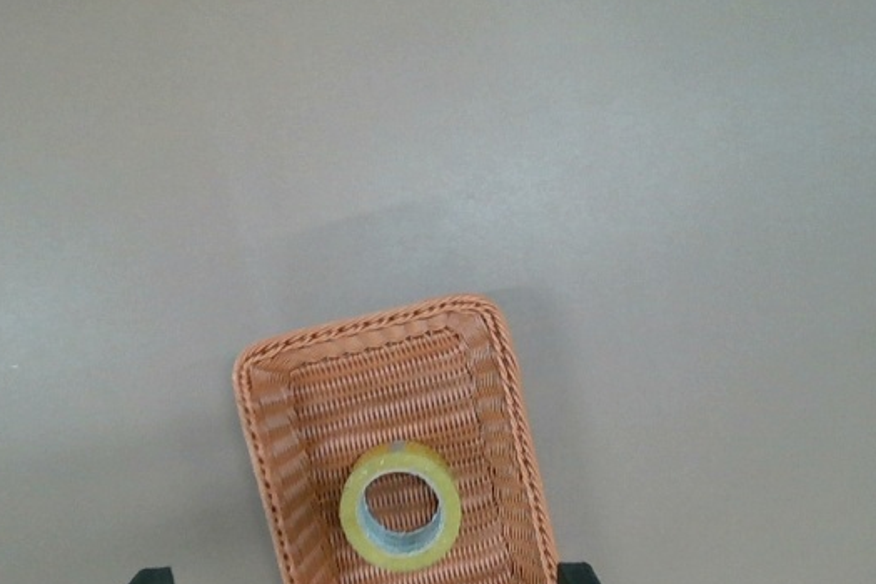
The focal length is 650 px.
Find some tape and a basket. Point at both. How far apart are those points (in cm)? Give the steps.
Tape: at (399, 551), depth ≈ 60.1 cm
Basket: at (426, 372), depth ≈ 61.4 cm
Gap in the image plane ≈ 16.8 cm
Depth gap = 61.4 - 60.1 = 1.3 cm
Distance = √(gap in the image plane² + depth gap²) = √(16.8² + 1.3²) = 16.9 cm
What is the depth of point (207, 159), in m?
0.601
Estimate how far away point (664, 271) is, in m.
0.602
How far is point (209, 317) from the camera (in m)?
0.616
